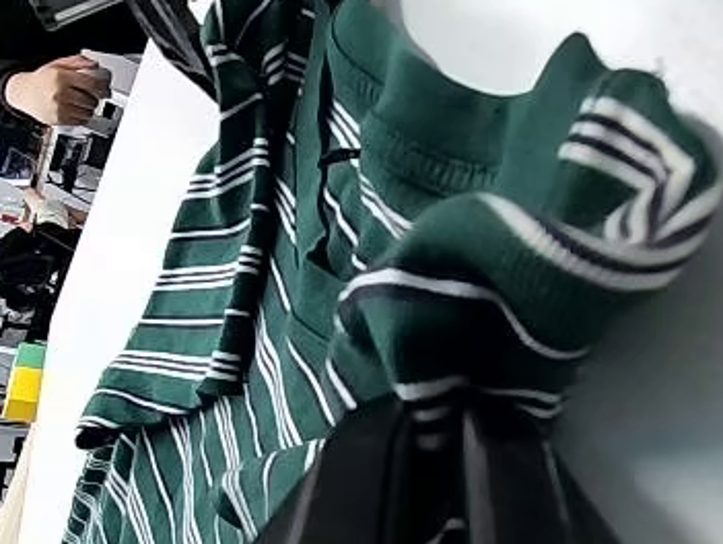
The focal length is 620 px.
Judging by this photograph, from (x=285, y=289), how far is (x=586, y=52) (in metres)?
0.13

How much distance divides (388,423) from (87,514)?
306 mm

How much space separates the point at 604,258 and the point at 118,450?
0.28m

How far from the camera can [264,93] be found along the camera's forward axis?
0.788 ft

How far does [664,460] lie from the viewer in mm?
82

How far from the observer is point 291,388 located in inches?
6.89

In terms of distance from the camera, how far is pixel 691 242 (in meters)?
0.07

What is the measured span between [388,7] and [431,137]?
0.09 metres

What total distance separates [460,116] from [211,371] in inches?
5.30

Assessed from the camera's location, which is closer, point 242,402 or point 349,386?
point 349,386

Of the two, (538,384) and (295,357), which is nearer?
(538,384)

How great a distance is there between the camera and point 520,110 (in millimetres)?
110

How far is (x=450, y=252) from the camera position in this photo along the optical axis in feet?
0.26

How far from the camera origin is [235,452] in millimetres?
193

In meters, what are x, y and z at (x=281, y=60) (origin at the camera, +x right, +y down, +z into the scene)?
(-0.028, -0.075, 0.238)

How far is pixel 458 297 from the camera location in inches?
3.03

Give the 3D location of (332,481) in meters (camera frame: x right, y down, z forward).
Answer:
(-0.003, 0.024, 0.070)

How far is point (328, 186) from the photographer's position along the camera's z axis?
0.19m

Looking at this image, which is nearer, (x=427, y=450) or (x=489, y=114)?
(x=427, y=450)

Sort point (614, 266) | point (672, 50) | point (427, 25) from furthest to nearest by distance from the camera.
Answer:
point (427, 25)
point (672, 50)
point (614, 266)

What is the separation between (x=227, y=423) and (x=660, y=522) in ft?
0.51

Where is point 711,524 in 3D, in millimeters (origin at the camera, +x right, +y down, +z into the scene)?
(46, 33, 76)

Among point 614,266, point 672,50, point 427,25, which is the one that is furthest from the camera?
point 427,25
